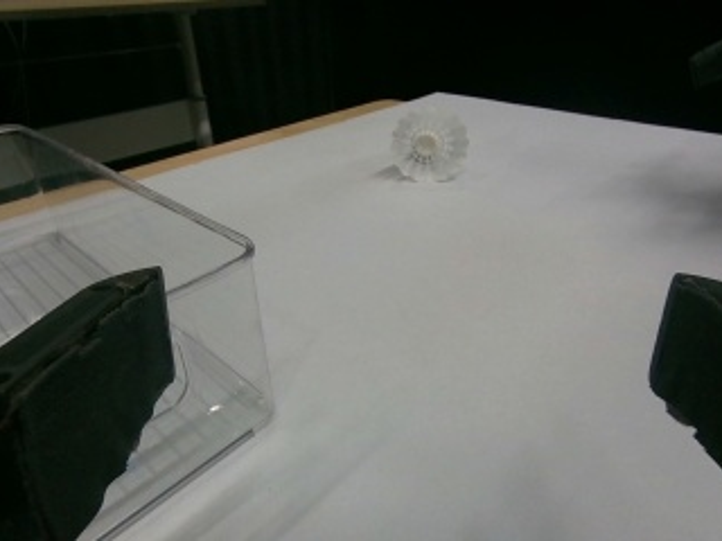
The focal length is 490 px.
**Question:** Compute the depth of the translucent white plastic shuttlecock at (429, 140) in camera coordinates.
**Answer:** About 41.8 centimetres from the camera.

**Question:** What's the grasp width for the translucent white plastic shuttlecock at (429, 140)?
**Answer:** About 6.4 centimetres across.

